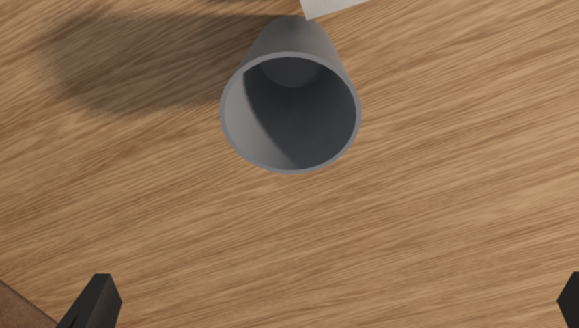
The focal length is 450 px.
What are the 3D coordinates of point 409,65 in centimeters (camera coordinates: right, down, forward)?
(8.9, -7.3, 33.6)

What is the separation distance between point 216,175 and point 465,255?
0.861 ft

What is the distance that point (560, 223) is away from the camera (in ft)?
1.405

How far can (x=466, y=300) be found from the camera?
504 mm

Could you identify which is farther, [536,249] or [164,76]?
[536,249]

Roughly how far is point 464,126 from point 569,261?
214mm

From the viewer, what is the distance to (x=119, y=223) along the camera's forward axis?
1.463 feet

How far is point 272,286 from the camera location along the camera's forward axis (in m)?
0.499

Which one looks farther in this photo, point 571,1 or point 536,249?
point 536,249

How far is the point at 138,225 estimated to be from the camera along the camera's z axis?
0.447 m

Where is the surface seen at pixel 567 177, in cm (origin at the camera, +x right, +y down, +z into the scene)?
(24.1, 1.2, 39.5)

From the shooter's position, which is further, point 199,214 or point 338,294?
point 338,294

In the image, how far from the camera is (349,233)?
44.5 cm

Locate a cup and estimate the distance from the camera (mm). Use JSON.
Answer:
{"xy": [291, 100], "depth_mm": 335}

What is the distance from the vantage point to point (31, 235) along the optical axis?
46.1 cm

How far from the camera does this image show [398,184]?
40.5 centimetres

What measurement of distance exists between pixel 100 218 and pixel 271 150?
23.6cm

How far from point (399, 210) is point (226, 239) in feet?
0.565
